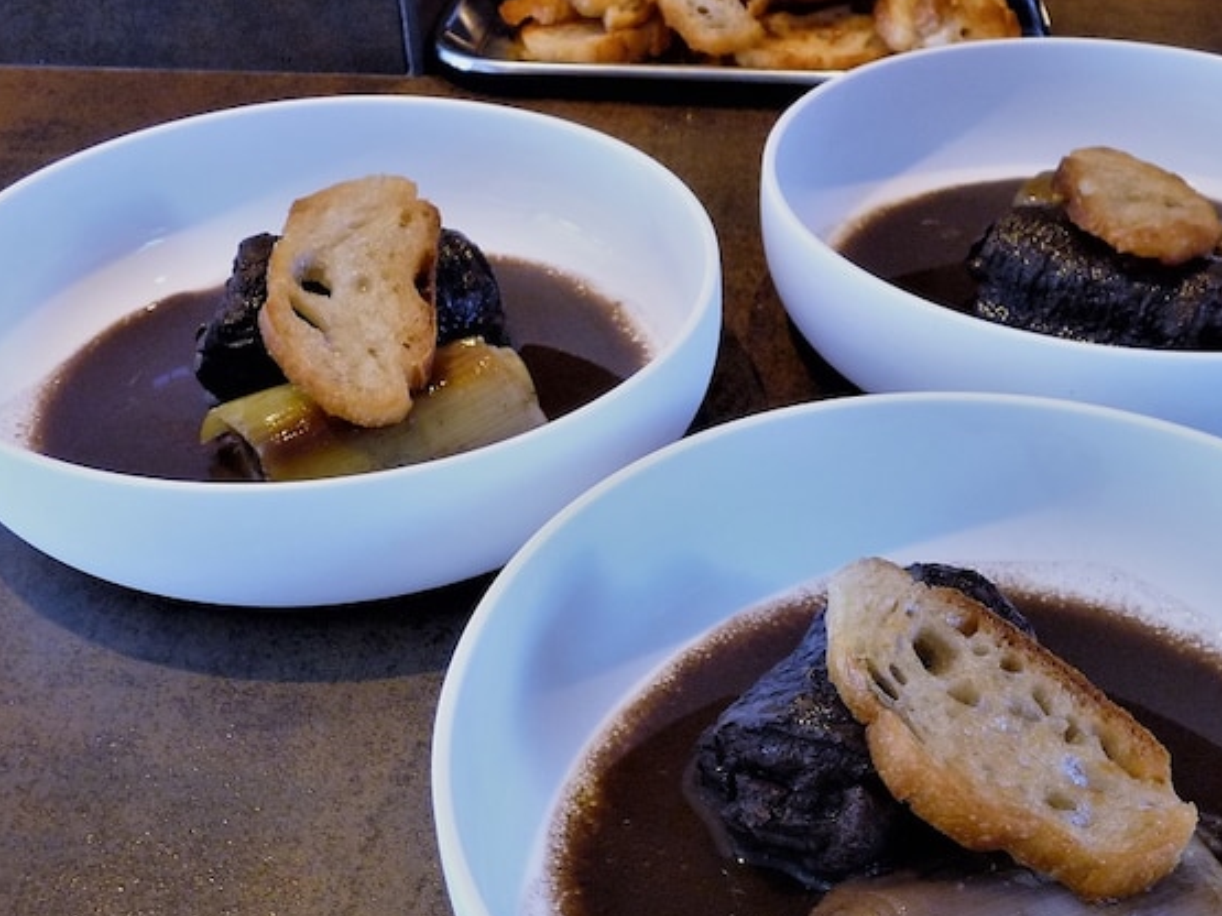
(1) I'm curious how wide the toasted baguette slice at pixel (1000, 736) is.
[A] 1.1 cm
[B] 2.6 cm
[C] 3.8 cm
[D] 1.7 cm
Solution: C
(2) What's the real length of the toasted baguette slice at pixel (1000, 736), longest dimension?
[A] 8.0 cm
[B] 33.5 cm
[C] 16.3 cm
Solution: A
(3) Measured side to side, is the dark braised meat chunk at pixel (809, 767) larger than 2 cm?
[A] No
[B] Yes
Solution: B
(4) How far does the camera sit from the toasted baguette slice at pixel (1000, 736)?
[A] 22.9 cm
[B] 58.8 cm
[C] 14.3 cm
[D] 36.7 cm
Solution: D
